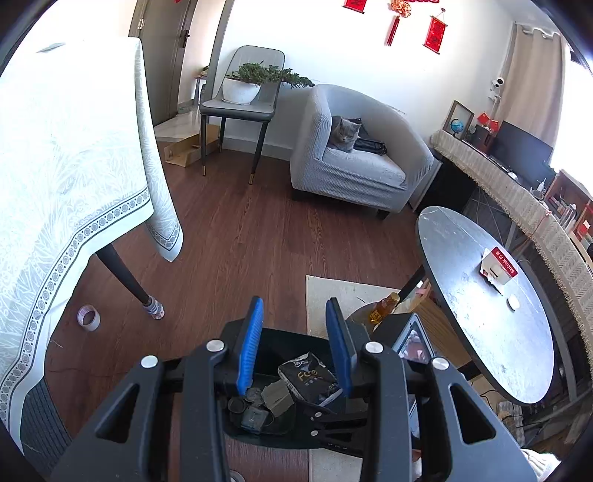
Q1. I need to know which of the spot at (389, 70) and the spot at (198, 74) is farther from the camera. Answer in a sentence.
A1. Between the spot at (389, 70) and the spot at (198, 74), the one lying at greater depth is the spot at (198, 74).

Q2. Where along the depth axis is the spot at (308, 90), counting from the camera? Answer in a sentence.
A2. From where the picture was taken, the spot at (308, 90) is about 127.7 cm away.

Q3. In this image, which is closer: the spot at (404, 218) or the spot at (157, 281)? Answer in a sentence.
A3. Checking the spot at (404, 218) against the spot at (157, 281), the one with less depth is the spot at (157, 281).

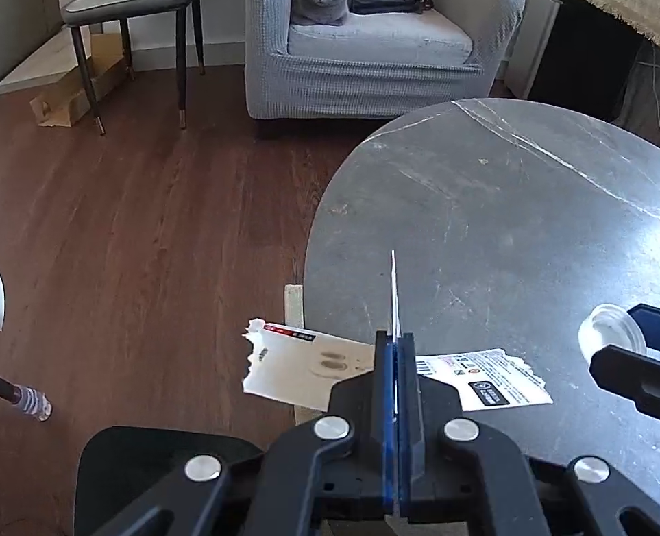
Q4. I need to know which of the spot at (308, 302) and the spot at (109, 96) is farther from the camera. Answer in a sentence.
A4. Between the spot at (308, 302) and the spot at (109, 96), the one lying at greater depth is the spot at (109, 96).

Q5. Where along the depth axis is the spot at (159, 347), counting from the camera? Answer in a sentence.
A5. From where the picture was taken, the spot at (159, 347) is about 74.9 cm away.

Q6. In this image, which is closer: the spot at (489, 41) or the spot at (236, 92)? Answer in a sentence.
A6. Checking the spot at (489, 41) against the spot at (236, 92), the one with less depth is the spot at (489, 41).

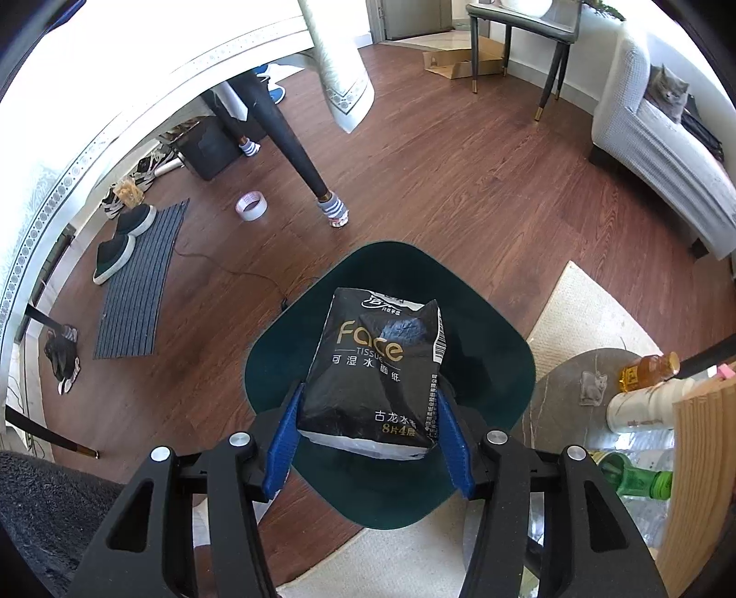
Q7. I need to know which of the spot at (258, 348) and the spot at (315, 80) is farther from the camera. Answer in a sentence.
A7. Between the spot at (258, 348) and the spot at (315, 80), the one lying at greater depth is the spot at (315, 80).

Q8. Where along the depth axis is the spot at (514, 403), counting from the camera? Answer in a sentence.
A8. From where the picture was taken, the spot at (514, 403) is about 21.9 cm away.

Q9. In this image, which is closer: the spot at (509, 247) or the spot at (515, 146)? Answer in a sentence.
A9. Checking the spot at (509, 247) against the spot at (515, 146), the one with less depth is the spot at (509, 247).

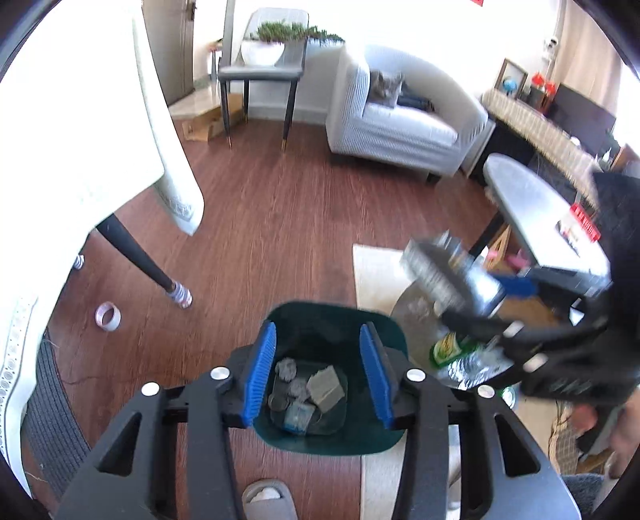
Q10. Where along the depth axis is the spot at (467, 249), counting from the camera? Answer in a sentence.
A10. From where the picture was taken, the spot at (467, 249) is about 94.0 cm away.

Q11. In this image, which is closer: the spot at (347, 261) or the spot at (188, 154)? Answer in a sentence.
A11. Checking the spot at (347, 261) against the spot at (188, 154), the one with less depth is the spot at (347, 261).

